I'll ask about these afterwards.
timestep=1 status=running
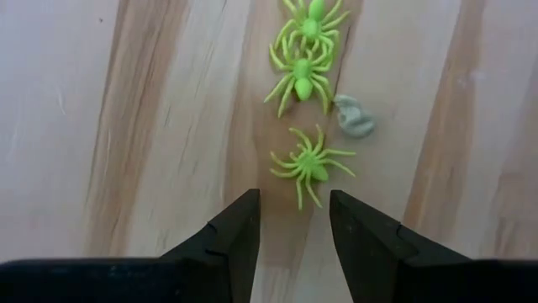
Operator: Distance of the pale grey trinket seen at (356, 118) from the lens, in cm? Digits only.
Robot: 11.1
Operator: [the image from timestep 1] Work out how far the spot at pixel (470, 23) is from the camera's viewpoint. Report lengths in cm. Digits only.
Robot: 11.7
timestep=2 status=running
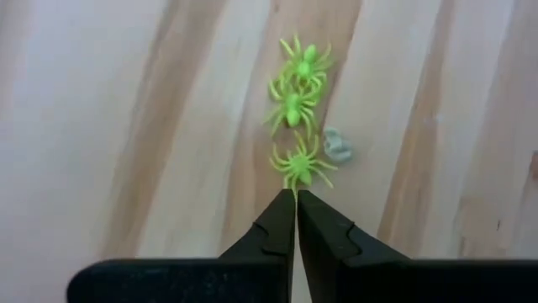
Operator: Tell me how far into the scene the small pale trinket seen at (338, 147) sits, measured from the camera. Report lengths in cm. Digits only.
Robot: 13.3
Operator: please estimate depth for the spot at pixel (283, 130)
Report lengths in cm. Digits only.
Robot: 12.6
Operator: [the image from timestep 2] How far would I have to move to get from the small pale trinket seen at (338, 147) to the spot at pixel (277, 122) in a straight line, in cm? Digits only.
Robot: 3.3
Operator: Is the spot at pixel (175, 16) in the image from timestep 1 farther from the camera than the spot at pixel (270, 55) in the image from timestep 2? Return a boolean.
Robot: false
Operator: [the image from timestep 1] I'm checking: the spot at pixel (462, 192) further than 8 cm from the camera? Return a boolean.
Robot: true
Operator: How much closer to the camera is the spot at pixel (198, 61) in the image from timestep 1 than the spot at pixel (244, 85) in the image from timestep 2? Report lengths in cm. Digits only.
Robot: 2.3
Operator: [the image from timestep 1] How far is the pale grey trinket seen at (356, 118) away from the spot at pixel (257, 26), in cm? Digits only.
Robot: 5.3
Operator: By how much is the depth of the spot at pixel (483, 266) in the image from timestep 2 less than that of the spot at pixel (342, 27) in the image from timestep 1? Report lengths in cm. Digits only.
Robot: 7.2
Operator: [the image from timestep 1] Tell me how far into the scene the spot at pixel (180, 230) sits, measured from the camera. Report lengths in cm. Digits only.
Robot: 10.6
